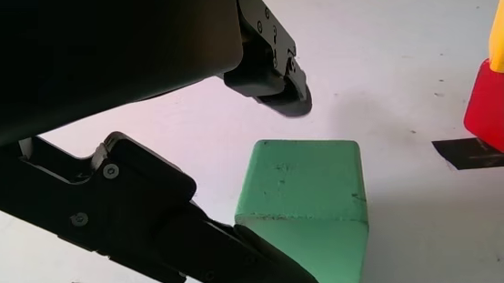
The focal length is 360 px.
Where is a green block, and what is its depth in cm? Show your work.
Position in the image: (302, 201)
Edge pixels: (236, 218), (367, 220)
Size in the image = sqrt((367 - 236)^2 + (220 - 218)^2) = 131 px
Real size: about 4.6 cm
Distance from the camera = focal length * real size / size in the image = 360 * 4.6 / 131 = 12.6 cm
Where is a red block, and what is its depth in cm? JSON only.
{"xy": [484, 115], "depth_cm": 20.9}
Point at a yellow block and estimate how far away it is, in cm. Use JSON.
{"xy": [497, 61], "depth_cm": 18.8}
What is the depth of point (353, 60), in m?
0.323
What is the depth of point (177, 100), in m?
0.324
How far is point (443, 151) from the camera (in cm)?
21.5
